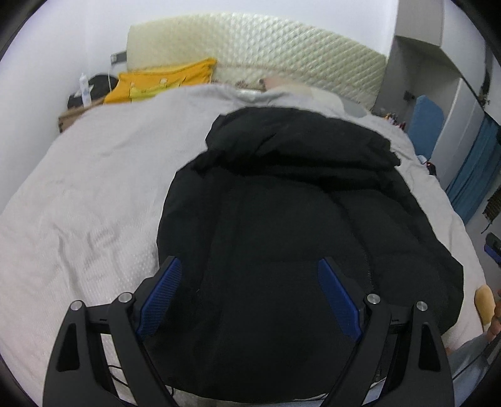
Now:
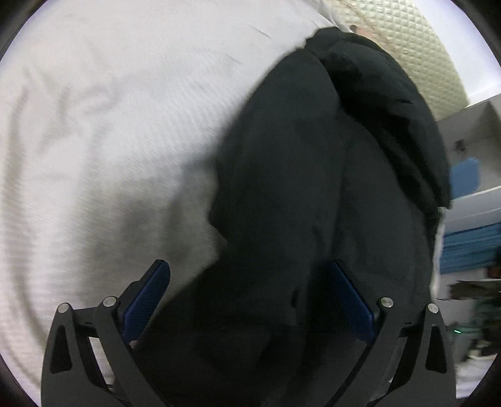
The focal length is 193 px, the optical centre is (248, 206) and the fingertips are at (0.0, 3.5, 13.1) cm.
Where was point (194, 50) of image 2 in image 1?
[146, 192]
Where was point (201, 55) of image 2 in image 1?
[150, 194]
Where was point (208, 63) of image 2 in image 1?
[154, 197]
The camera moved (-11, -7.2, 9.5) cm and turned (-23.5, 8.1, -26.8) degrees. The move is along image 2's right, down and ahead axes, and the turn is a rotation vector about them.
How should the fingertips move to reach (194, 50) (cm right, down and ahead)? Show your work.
Same point in image 1: (146, 192)
Lens distortion: too large to triangulate
Depth by eye ≈ 13.7 cm
Right of the camera ≈ -5.2 cm
Down from the camera ≈ -15.2 cm
From the fingertips = (right, down, depth) − fingertips = (-5.2, -15.2, 13.7) − (0.0, 3.5, 13.1) = (-5.2, -18.7, 0.6) cm
If I closed now, would that point be between the fingertips? no
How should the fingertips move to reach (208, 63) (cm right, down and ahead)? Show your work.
Same point in image 1: (154, 197)
Lens distortion: too large to triangulate
Depth by eye ≈ 14.0 cm
Right of the camera ≈ -3.7 cm
Down from the camera ≈ -13.3 cm
From the fingertips = (right, down, depth) − fingertips = (-3.7, -13.3, 14.0) − (0.0, 3.5, 13.1) = (-3.7, -16.8, 0.9) cm
If I closed now, would that point be between the fingertips? no
